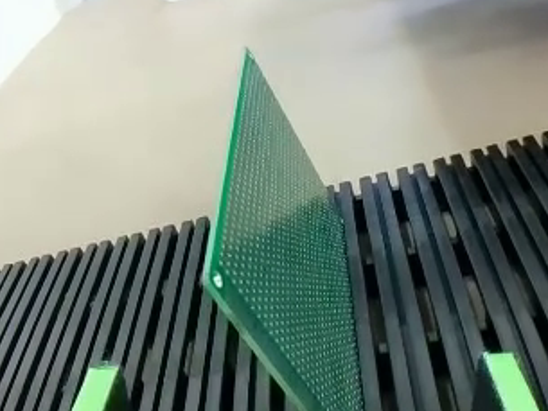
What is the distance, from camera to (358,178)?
296 millimetres

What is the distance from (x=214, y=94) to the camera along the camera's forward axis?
1.456 ft

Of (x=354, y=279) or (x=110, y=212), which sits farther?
(x=110, y=212)

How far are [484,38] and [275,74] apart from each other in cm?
14.3

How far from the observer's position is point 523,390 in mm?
127

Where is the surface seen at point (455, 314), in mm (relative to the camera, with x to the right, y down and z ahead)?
(58, 35, 200)

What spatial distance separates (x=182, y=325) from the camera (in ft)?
0.743

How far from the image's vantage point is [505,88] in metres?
0.326

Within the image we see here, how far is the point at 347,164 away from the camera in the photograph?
12.15 inches

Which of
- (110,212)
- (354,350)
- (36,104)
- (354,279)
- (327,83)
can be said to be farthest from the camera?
(36,104)

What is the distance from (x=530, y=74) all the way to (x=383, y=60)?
10.5 centimetres

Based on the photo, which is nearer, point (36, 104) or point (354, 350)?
point (354, 350)

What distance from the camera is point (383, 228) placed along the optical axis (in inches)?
9.79

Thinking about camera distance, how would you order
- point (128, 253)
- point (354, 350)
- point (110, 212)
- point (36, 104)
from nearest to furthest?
point (354, 350) < point (128, 253) < point (110, 212) < point (36, 104)

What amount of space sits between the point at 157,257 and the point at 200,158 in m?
0.108

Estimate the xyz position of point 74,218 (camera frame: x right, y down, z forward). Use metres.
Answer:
(-0.110, 0.007, 0.348)

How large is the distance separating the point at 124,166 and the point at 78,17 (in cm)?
56.7

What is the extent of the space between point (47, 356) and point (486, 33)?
32.6 cm

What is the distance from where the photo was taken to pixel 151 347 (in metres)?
0.228

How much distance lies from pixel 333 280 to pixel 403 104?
16.5 cm

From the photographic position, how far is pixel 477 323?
0.191 metres

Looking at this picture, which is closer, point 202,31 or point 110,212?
point 110,212

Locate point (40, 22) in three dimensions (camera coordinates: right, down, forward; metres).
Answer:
(-0.727, -0.564, 1.873)
